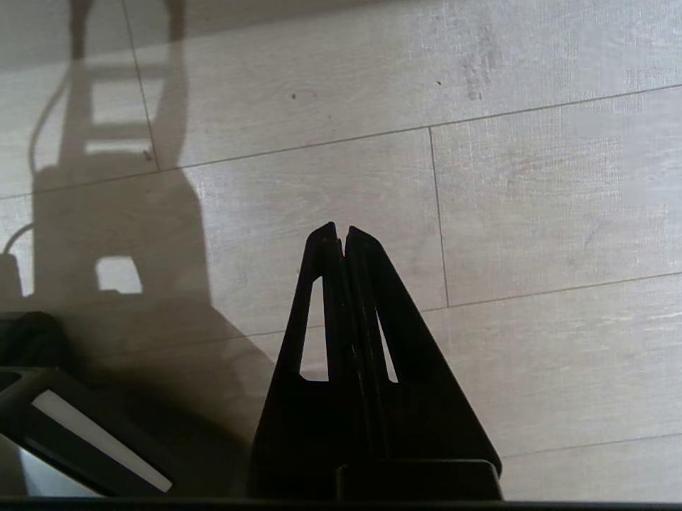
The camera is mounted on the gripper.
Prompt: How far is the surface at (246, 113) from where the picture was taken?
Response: 474 millimeters

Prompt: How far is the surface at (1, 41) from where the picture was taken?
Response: 447 millimeters

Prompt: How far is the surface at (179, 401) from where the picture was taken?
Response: 536 millimeters

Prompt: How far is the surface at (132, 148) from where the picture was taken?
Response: 476 millimeters

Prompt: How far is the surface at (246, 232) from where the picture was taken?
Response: 499 millimeters

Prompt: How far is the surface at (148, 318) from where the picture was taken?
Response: 514 millimeters

